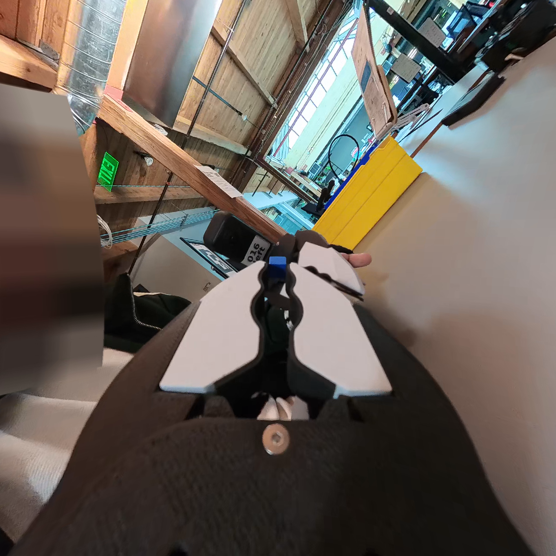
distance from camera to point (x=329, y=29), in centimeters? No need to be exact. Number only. 485
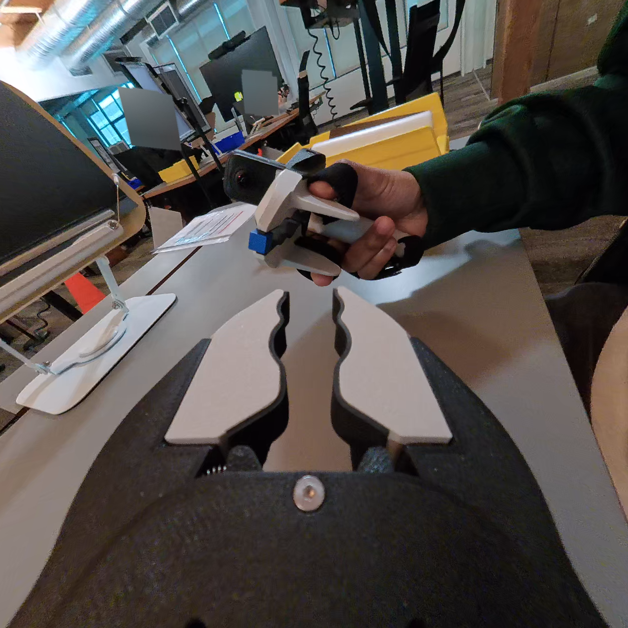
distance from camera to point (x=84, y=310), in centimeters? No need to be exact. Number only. 252
